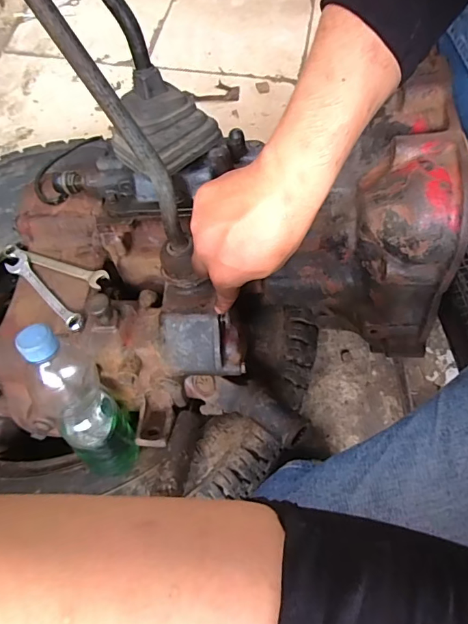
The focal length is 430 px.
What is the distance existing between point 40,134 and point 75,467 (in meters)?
0.80

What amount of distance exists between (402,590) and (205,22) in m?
1.38

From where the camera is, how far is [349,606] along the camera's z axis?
129 mm

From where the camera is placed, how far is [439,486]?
0.23m

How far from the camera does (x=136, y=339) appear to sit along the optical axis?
0.50 m

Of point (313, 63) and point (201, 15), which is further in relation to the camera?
point (201, 15)

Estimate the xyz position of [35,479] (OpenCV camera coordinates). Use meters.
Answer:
(-0.247, 0.208, 0.535)

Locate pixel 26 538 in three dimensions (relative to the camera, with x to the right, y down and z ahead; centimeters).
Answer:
(-6.7, 7.2, 13.8)

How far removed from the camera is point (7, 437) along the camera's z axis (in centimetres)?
59.3

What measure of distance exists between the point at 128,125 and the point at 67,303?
256 mm

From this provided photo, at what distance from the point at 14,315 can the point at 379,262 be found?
42.7 cm

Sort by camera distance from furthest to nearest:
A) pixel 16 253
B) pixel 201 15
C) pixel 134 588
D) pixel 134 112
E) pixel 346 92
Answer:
1. pixel 201 15
2. pixel 16 253
3. pixel 134 112
4. pixel 346 92
5. pixel 134 588

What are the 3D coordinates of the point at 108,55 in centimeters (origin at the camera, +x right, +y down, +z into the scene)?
(-32.1, -66.1, 111.7)

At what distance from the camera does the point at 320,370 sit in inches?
29.75

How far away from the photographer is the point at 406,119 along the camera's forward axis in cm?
41.0

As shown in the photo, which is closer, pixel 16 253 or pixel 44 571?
pixel 44 571

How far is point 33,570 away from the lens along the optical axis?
13.0 cm

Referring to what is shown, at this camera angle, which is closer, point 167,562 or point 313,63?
point 167,562

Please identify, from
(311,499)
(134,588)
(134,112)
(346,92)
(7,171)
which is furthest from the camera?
(7,171)

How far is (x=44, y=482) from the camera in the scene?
0.53 metres

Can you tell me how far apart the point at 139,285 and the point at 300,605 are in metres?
0.49

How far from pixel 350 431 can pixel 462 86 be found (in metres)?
0.50

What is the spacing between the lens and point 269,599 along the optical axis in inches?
5.12
